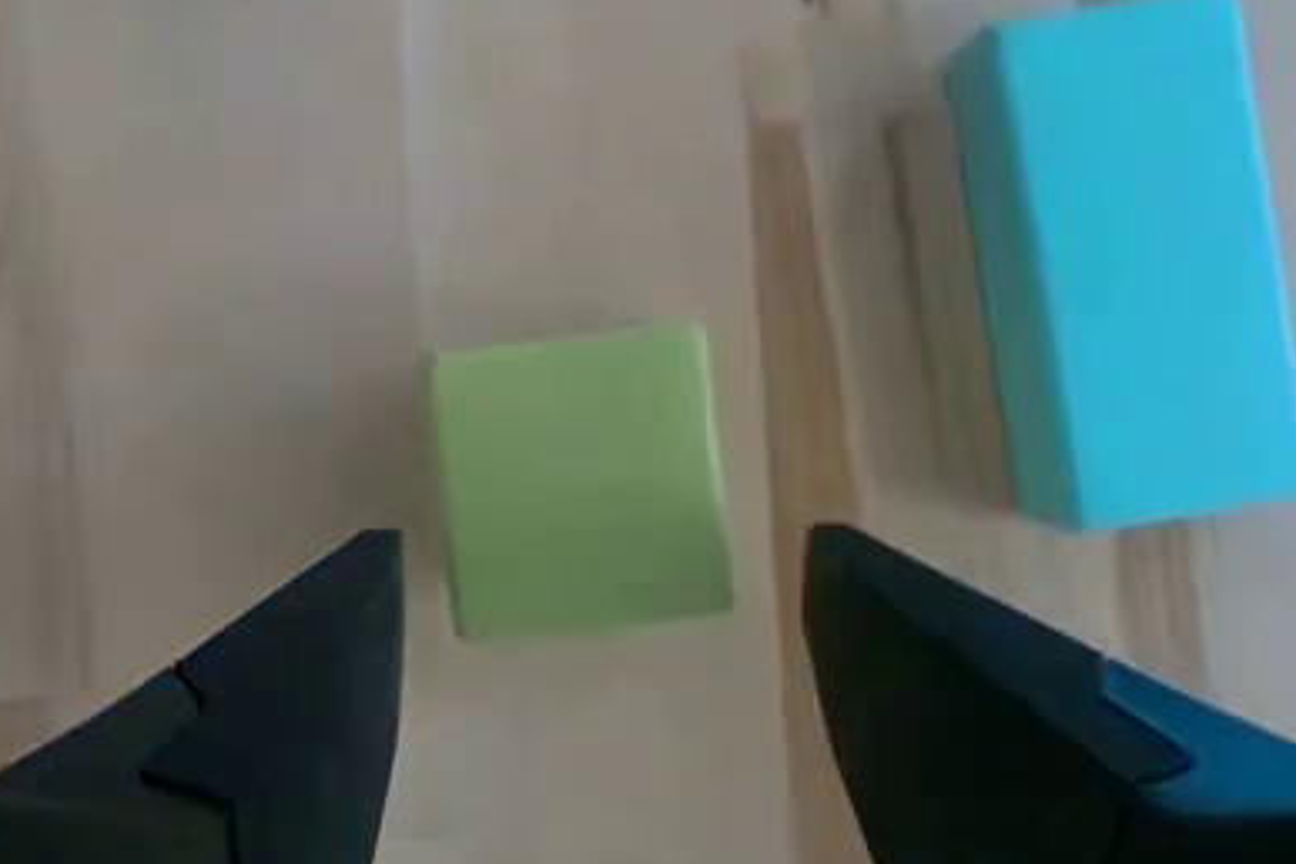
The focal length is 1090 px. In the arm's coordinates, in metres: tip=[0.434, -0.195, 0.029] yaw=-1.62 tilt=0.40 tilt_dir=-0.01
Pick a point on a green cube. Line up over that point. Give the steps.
Green cube: at (584, 480)
Spot straight below the gripper: (615, 561)
Offset right in the image: about -0.003 m
Offset up in the image: about 0.009 m
Image right, in the arm's axes = (cos(yaw), sin(yaw)) = (cos(-1.62), sin(-1.62)) = (-0.049, -0.999)
Image up, in the arm's axes = (-sin(yaw), cos(yaw)) = (0.999, -0.049)
Move = offset right * image right + offset up * image up = -0.003 * (-0.049, -0.999) + 0.009 * (0.999, -0.049) = (0.009, 0.003) m
Goal = tip + move = (0.434, -0.195) + (0.009, 0.003) = (0.443, -0.192) m
Length of the move = sqrt(0.009^2 + 0.003^2) = 0.009 m
Already lined up (within 0.02 m)? 0.009 < 0.02, so yes
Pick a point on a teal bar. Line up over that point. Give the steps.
Teal bar: at (1130, 252)
Spot straight below the gripper: (615, 561)
Offset right in the image: about 0.062 m
Offset up in the image: about 0.035 m
Image right, in the arm's axes = (cos(yaw), sin(yaw)) = (cos(-1.62), sin(-1.62)) = (-0.049, -0.999)
Image up, in the arm's axes = (-sin(yaw), cos(yaw)) = (0.999, -0.049)
Move = offset right * image right + offset up * image up = 0.062 * (-0.049, -0.999) + 0.035 * (0.999, -0.049) = (0.032, -0.064) m
Goal = tip + move = (0.434, -0.195) + (0.032, -0.064) = (0.466, -0.259) m
Length of the move = sqrt(0.032^2 + (-0.064)^2) = 0.072 m
Already lined up (within 0.02 m)? 0.072 >= 0.02, so no
